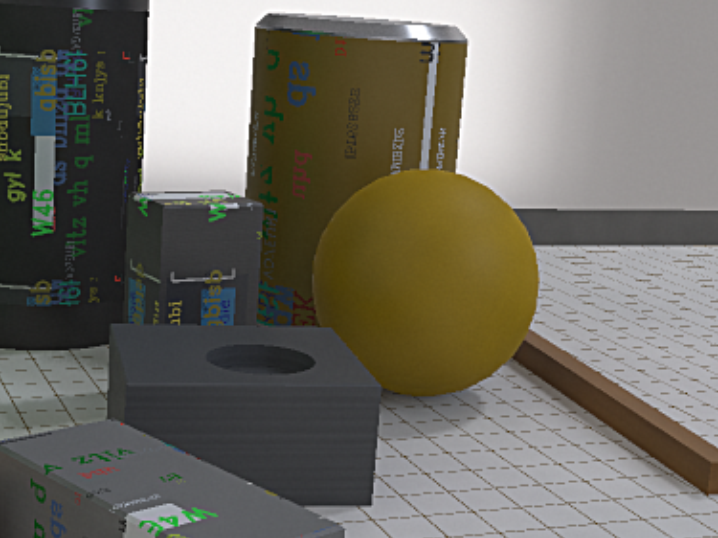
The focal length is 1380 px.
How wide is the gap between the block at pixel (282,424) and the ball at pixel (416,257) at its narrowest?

20 mm

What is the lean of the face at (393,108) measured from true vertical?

0°

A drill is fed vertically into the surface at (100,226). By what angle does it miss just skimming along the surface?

0°

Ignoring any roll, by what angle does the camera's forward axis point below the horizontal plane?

12°

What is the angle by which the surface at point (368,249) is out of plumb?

25°

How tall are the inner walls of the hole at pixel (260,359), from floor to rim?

6 mm

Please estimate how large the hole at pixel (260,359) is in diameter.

27 mm

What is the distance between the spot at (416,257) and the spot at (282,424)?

86 mm

